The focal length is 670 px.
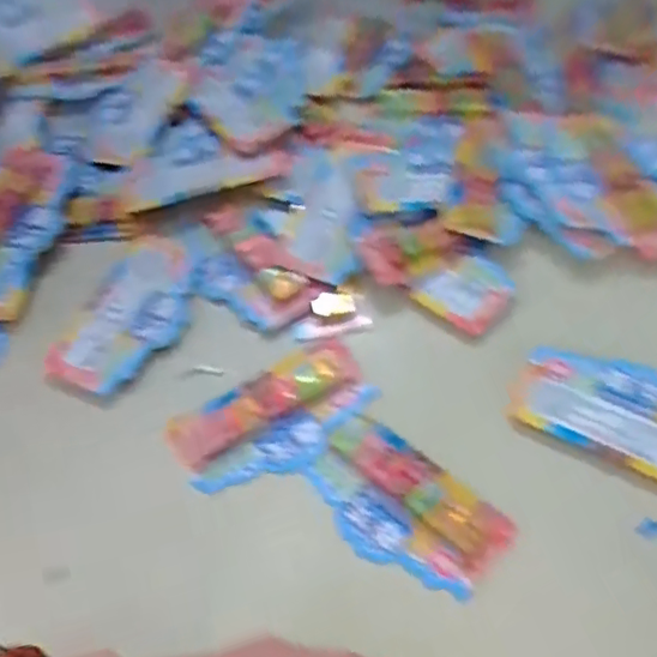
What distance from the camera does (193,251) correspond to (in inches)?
22.28

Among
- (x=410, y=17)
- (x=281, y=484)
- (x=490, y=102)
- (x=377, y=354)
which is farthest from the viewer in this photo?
(x=410, y=17)

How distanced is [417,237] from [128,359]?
0.24 metres

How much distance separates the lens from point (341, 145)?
61.4 centimetres

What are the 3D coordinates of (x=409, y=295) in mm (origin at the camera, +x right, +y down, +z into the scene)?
(62, -25, 512)

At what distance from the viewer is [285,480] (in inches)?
18.22

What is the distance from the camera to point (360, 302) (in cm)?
52.6

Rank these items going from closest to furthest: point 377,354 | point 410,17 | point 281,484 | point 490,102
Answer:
1. point 281,484
2. point 377,354
3. point 490,102
4. point 410,17

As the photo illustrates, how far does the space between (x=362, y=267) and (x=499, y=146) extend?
17.3 cm

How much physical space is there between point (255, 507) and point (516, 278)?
262mm

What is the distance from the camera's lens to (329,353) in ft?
1.68

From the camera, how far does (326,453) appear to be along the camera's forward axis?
46.0cm

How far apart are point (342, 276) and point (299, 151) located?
0.483 ft

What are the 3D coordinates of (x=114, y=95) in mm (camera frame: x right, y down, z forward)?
(-213, -232, 665)

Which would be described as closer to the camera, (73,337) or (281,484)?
(281,484)

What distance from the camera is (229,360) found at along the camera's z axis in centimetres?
51.6

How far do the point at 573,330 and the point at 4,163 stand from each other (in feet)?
1.70

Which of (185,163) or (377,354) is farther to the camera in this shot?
(185,163)

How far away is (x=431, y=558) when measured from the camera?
16.80 inches

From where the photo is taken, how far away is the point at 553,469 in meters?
0.56

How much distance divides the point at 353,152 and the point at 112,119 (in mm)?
251

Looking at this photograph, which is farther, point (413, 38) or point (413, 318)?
point (413, 38)

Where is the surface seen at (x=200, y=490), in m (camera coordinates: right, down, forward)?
(-0.089, 0.113, 0.464)
